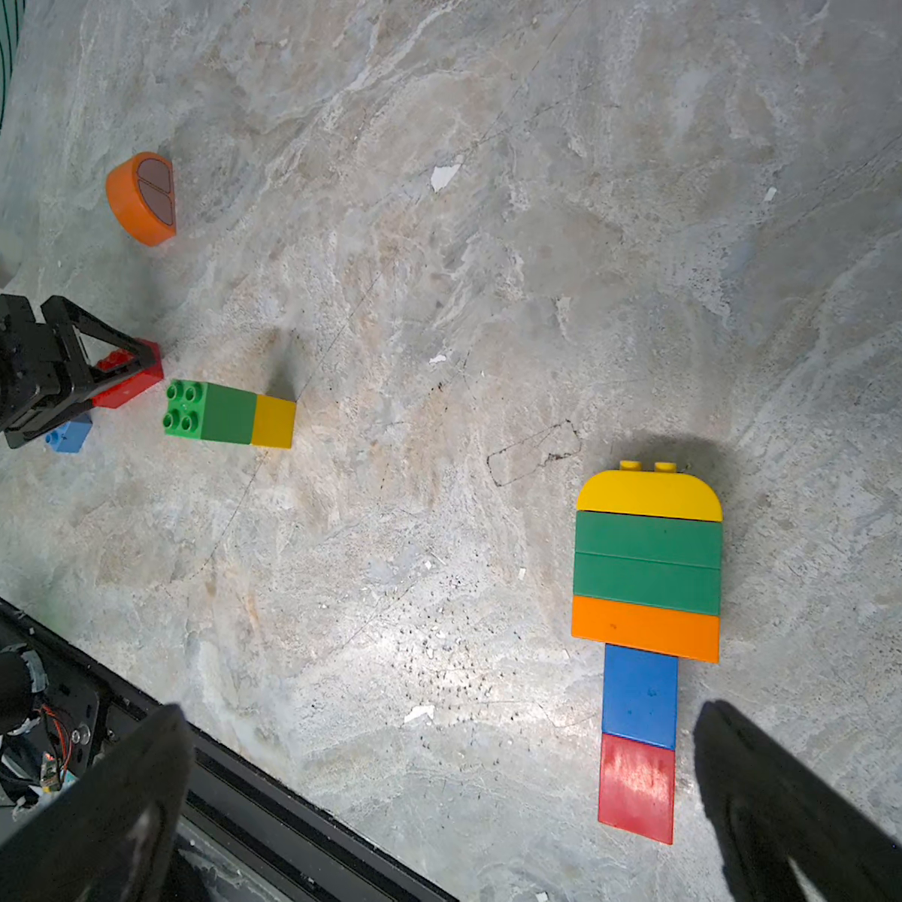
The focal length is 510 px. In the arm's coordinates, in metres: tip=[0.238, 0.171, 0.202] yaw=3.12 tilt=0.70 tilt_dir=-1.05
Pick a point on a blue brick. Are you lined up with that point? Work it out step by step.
Blue brick: pixel (638, 697)
Going straight down, the gripper lands at: (571, 599)
Offset right in the image: about 0.029 m
Offset up in the image: about -0.039 m
Image right, in the arm's axes = (cos(yaw), sin(yaw)) = (cos(3.12), sin(3.12)) = (-1.000, 0.022)
Image up, in the arm's axes = (-sin(yaw), cos(yaw)) = (-0.022, -1.000)
Move = offset right * image right + offset up * image up = 0.029 * (-1.000, 0.022) + (-0.039) * (-0.022, -1.000) = (-0.028, 0.040) m
Target = tip + move = (0.238, 0.171) + (-0.028, 0.040) = (0.210, 0.211) m
Distance to move = sqrt((-0.028)^2 + 0.040^2) = 0.049 m
Lined up (within 0.02 m)? 0.049 >= 0.02, so no
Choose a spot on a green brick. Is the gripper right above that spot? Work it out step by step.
Green brick: pixel (673, 587)
Going straight down, the gripper lands at: (571, 599)
Offset right in the image: about 0.046 m
Offset up in the image: about 0.009 m
Image right, in the arm's axes = (cos(yaw), sin(yaw)) = (cos(3.12), sin(3.12)) = (-1.000, 0.022)
Image up, in the arm's axes = (-sin(yaw), cos(yaw)) = (-0.022, -1.000)
Move = offset right * image right + offset up * image up = 0.046 * (-1.000, 0.022) + 0.009 * (-0.022, -1.000) = (-0.046, -0.008) m
Target = tip + move = (0.238, 0.171) + (-0.046, -0.008) = (0.192, 0.163) m
Distance to move = sqrt((-0.046)^2 + (-0.008)^2) = 0.047 m
Lined up (within 0.02 m)? 0.047 >= 0.02, so no
